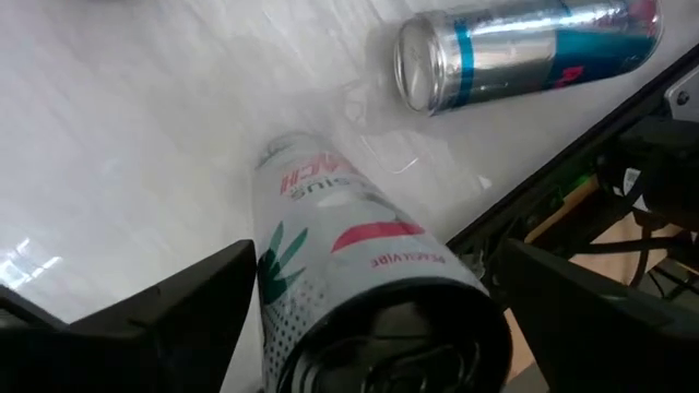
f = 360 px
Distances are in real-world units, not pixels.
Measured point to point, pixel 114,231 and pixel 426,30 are 20 centimeters apart.
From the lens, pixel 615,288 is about 8 centimeters away.
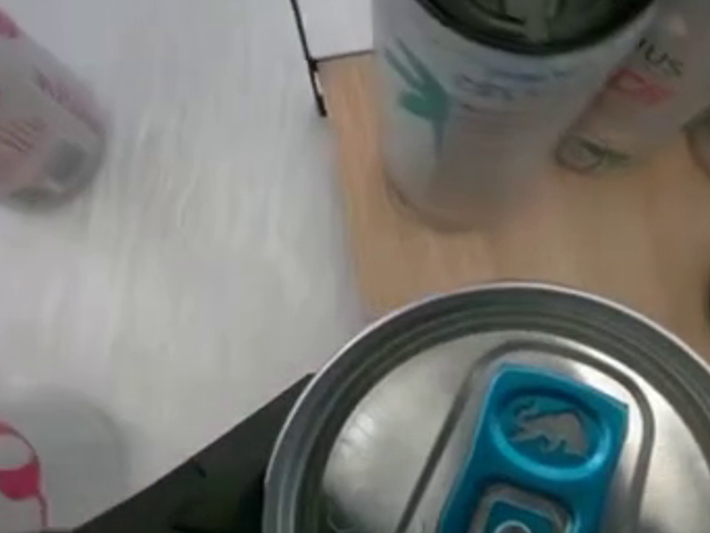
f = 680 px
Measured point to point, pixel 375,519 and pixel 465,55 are 8 centimeters apart.
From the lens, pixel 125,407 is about 31 centimeters away.
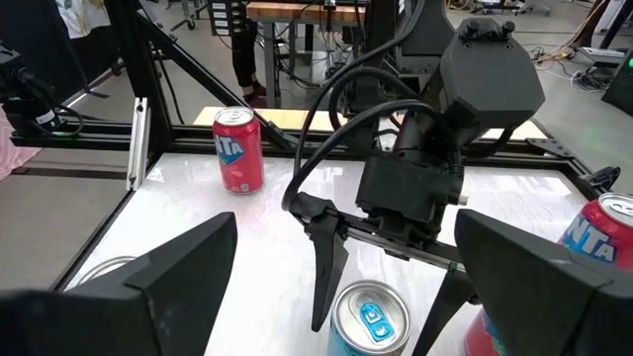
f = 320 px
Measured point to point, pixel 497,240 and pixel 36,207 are 213 centimeters apart.
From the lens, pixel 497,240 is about 9 centimeters away.
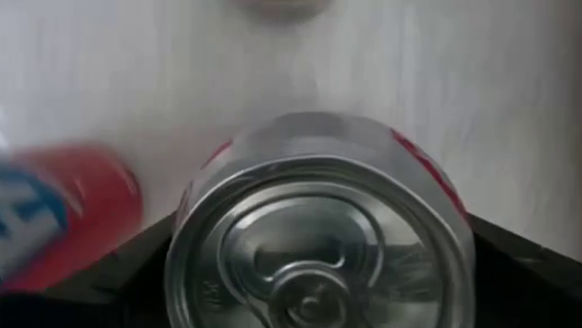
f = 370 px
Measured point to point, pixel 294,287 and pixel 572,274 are 5 centimeters apart.
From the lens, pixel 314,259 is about 7 centimeters away.
